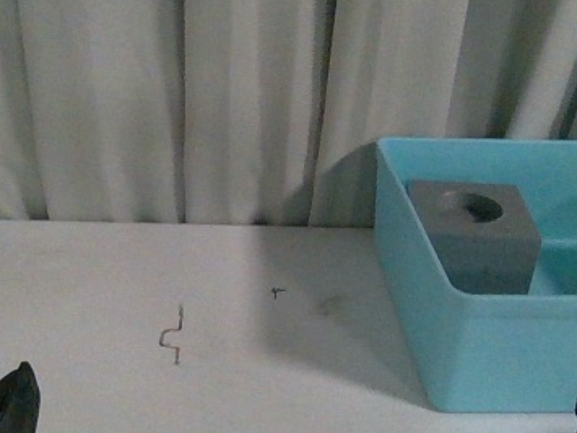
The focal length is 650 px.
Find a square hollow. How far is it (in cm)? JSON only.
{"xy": [480, 225], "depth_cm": 47.3}
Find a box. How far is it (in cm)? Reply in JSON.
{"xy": [493, 352], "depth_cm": 39.6}
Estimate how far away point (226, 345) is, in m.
0.494
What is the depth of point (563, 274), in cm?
57.4
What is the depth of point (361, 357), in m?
0.484
